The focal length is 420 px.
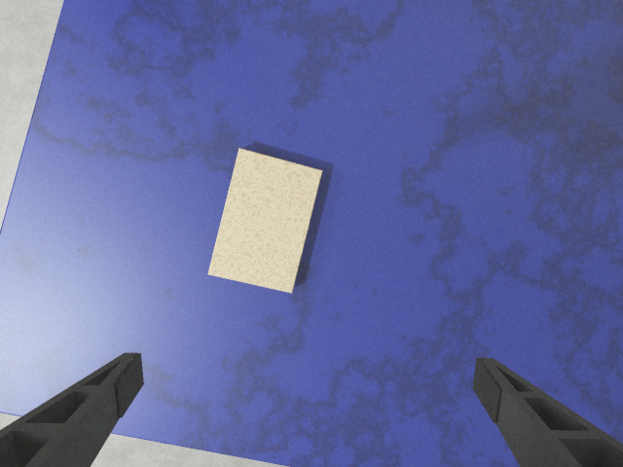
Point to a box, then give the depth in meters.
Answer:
[265, 221], 0.390 meters

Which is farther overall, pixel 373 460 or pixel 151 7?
pixel 373 460

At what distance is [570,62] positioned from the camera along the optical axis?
1.482ft

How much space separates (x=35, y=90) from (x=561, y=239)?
127.4 cm

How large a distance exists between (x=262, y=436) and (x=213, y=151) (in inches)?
11.13

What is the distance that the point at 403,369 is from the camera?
43.8 cm

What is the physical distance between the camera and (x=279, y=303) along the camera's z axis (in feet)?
1.366

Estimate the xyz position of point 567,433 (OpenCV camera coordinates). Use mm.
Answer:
(60, 47, 100)

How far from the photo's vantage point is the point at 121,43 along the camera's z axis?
1.264 ft

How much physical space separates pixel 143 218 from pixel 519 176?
0.383 m

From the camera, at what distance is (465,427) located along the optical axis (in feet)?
1.480

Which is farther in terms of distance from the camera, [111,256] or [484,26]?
[484,26]

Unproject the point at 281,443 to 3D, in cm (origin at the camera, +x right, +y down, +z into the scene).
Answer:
(-3.0, 20.9, 42.2)

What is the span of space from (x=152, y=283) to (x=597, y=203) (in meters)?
0.473

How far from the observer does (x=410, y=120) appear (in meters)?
0.428

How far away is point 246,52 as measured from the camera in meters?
0.402

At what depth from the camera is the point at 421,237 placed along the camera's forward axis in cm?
43.5

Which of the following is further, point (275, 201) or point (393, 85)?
point (393, 85)
